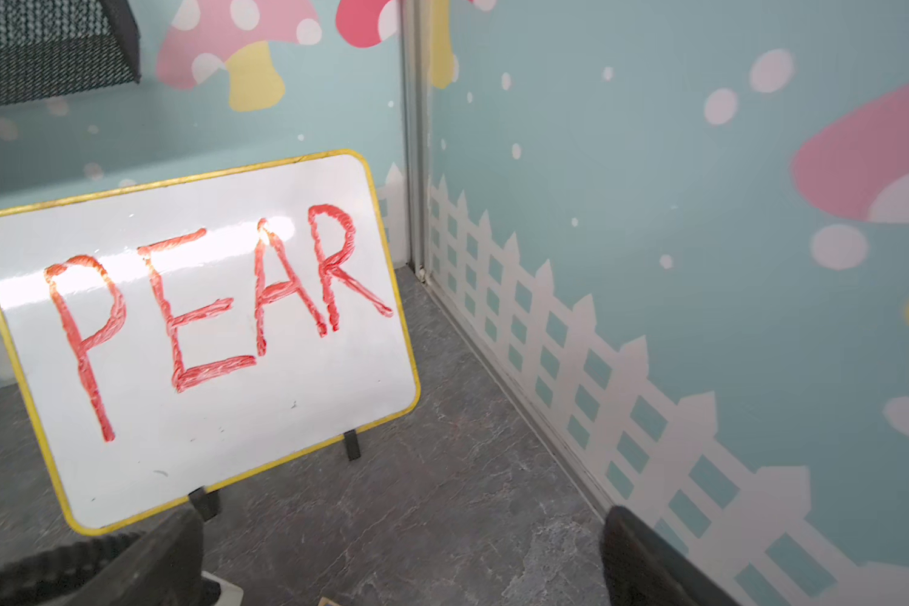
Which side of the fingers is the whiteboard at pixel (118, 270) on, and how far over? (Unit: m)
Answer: left 0.264 m
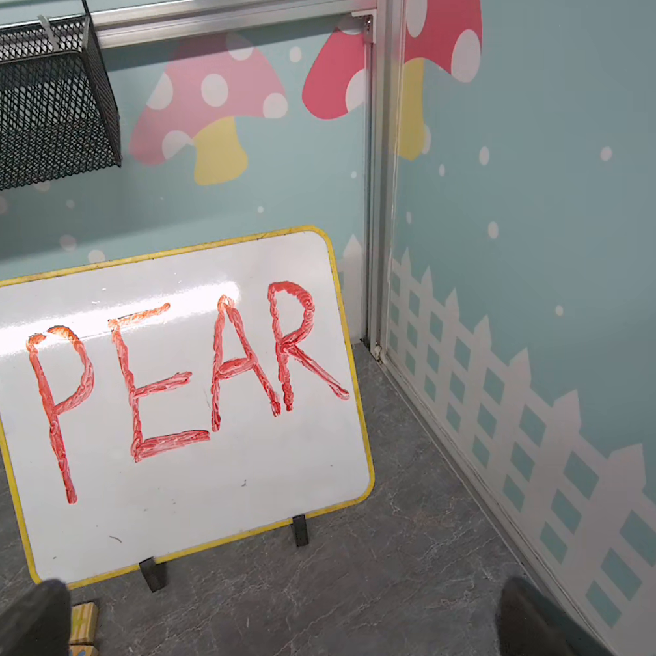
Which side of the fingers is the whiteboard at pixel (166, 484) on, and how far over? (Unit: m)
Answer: left 0.121 m
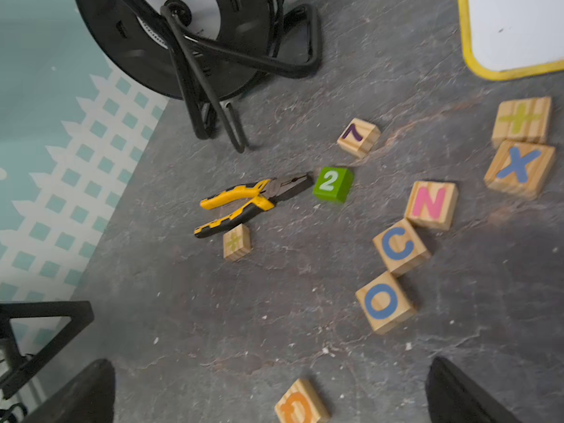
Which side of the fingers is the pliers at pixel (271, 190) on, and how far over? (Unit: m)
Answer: left 0.003 m
